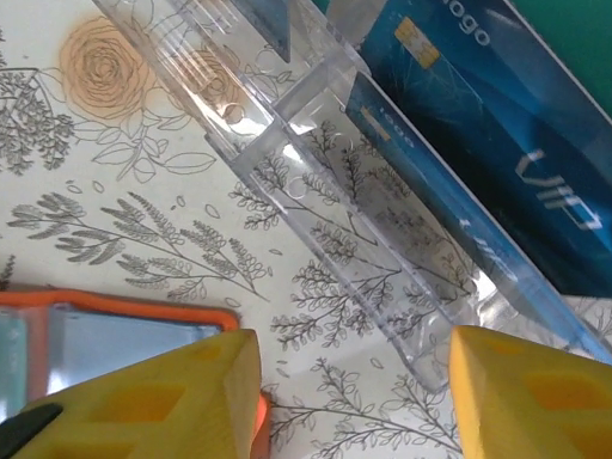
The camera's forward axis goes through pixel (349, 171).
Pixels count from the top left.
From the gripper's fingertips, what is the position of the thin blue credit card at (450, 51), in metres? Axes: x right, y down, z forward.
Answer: 0.019, -0.060, 0.002
